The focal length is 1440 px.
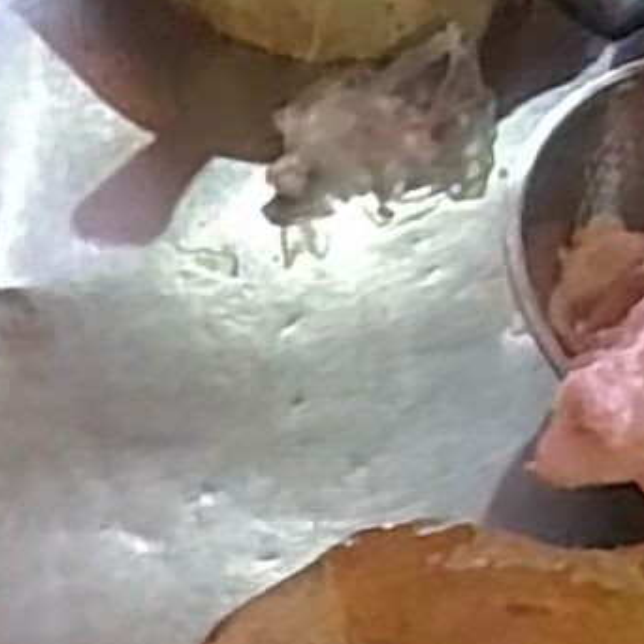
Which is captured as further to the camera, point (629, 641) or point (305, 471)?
point (305, 471)

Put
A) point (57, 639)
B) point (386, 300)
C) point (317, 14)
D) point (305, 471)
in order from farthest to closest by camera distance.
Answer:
point (317, 14) → point (386, 300) → point (305, 471) → point (57, 639)

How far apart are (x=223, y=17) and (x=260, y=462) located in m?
0.372

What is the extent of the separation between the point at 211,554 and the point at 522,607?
0.560 feet

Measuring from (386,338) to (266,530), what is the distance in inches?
5.73

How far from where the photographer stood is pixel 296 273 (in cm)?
80.7

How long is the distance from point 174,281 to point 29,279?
0.080 meters

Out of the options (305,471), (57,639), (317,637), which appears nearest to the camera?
(317,637)

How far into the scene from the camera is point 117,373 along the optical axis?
2.443 feet

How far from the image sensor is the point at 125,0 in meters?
0.983

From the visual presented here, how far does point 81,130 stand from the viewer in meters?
0.881

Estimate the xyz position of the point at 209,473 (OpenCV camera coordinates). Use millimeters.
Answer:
(-55, 74, 711)

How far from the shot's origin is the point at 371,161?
2.850ft

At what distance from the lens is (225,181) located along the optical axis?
2.818ft

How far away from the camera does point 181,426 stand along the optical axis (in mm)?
730

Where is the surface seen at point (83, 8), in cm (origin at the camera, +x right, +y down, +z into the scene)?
(-16.4, -21.7, 97.5)

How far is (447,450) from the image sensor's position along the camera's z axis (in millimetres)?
744

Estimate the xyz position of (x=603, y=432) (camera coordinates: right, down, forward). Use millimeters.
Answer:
(117, 46, 618)

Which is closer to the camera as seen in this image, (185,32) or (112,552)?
(112,552)

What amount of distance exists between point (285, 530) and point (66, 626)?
4.56 inches

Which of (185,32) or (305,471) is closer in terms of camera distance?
(305,471)

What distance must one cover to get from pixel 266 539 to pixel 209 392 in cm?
9.4

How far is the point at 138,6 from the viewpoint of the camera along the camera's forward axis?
985 millimetres
